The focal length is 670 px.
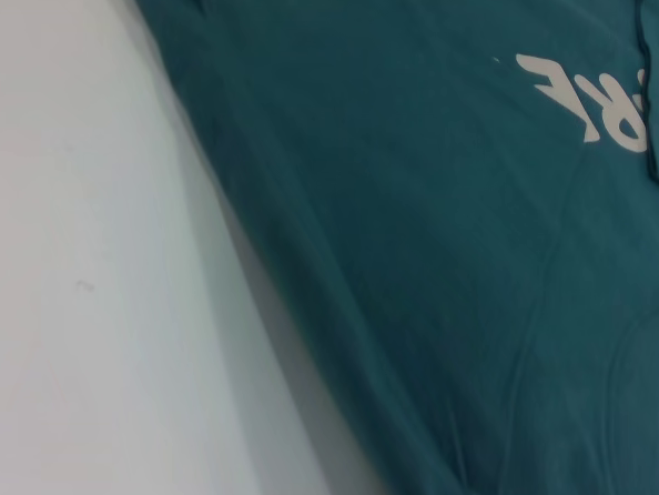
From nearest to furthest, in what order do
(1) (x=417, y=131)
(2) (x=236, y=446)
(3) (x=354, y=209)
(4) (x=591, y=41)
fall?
(2) (x=236, y=446)
(3) (x=354, y=209)
(1) (x=417, y=131)
(4) (x=591, y=41)

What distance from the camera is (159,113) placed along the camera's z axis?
0.232m

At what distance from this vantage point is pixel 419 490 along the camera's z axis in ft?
0.657

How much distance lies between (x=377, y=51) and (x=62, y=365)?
0.189 meters

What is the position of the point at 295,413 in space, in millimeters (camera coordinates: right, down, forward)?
(-10, 49, 199)

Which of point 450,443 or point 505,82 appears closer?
point 450,443

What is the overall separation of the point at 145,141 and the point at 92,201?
0.101ft

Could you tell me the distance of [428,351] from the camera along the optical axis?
227 mm

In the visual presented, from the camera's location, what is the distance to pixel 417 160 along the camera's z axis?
0.887 ft

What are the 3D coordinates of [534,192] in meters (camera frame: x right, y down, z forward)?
(0.087, -0.023, 0.292)

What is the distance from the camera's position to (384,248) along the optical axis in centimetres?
24.0

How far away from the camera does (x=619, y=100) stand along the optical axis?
364mm

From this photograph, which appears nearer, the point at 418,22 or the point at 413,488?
the point at 413,488

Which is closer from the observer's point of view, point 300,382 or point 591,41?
point 300,382

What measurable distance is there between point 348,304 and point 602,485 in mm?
106

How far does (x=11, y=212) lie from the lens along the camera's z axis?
19.2cm

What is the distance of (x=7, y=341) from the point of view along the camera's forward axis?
0.175 m

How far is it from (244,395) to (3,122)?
0.110 m

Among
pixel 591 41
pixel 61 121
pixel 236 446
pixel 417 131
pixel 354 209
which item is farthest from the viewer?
pixel 591 41

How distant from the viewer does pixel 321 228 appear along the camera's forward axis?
23.1 centimetres

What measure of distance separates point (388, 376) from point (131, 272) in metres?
0.086

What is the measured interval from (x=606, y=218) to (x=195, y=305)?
0.196 m

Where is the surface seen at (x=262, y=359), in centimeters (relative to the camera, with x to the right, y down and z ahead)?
(-2.0, 3.4, 20.3)
